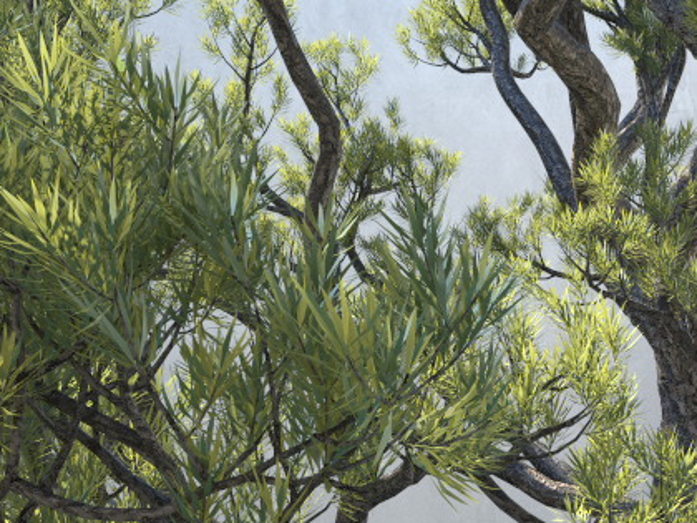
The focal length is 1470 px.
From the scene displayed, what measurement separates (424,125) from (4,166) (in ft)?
15.8

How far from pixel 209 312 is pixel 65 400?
0.47ft

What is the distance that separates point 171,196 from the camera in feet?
1.79

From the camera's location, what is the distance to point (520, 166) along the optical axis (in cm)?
552

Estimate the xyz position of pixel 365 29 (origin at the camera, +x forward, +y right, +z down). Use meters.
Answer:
(5.19, 0.06, -0.80)

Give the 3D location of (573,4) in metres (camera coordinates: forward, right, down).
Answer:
(1.84, 0.28, -0.32)

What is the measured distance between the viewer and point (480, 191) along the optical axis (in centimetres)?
543

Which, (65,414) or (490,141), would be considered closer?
(65,414)

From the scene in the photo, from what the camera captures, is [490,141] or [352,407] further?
[490,141]

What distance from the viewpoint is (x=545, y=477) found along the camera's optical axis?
236cm

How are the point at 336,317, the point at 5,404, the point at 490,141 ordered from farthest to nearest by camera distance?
the point at 490,141, the point at 5,404, the point at 336,317

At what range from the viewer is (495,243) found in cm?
243

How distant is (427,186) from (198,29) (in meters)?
2.41

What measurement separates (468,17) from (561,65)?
787 millimetres

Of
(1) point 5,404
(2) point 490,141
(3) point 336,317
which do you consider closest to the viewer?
(3) point 336,317

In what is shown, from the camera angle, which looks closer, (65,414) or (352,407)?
(352,407)

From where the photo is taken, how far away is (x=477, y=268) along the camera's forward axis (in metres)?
0.50

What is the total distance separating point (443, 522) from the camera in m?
5.34

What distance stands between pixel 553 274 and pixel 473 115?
3026 millimetres

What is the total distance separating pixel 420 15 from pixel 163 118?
222 cm

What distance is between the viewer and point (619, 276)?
64.1 inches

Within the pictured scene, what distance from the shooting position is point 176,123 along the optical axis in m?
0.60

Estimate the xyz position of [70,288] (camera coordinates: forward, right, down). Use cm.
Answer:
(52, -10, 1)
